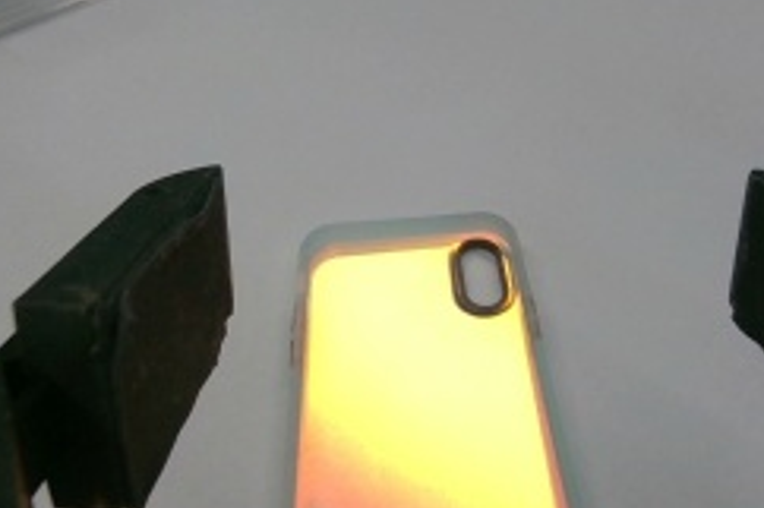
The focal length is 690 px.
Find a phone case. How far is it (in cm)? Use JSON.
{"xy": [424, 462], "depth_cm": 18.2}
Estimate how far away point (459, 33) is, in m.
0.353
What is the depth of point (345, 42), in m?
0.346
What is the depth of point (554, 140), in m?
0.288
